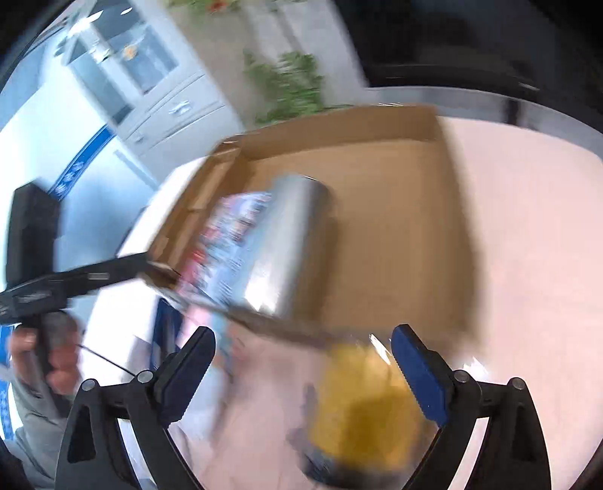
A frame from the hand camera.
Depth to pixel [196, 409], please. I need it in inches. 6 in.
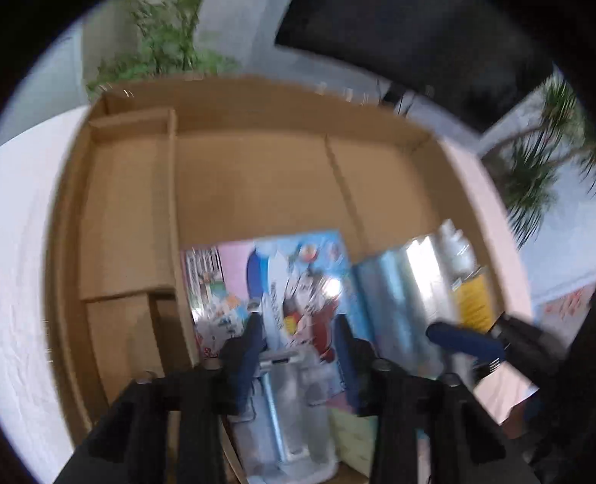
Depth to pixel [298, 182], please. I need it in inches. 10 in.
